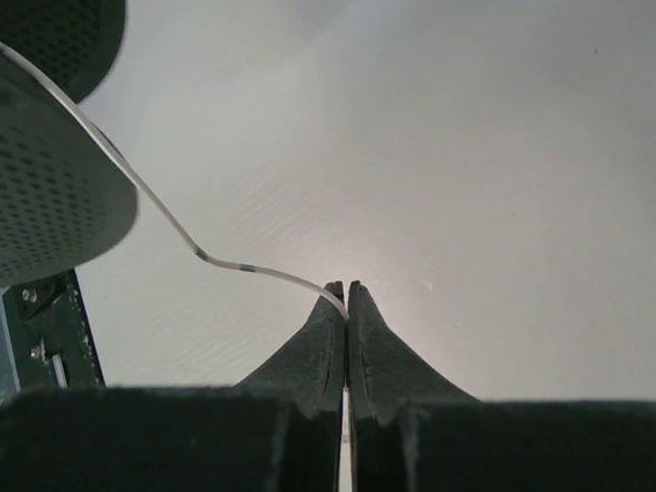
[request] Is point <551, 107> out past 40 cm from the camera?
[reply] No.
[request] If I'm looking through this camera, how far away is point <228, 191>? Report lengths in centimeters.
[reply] 33.8
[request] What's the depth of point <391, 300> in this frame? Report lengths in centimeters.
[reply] 26.4
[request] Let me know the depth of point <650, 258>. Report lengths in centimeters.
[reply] 19.6
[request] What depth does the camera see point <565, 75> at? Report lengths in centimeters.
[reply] 21.7
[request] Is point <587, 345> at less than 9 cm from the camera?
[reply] No.
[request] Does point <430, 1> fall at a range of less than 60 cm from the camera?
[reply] Yes.
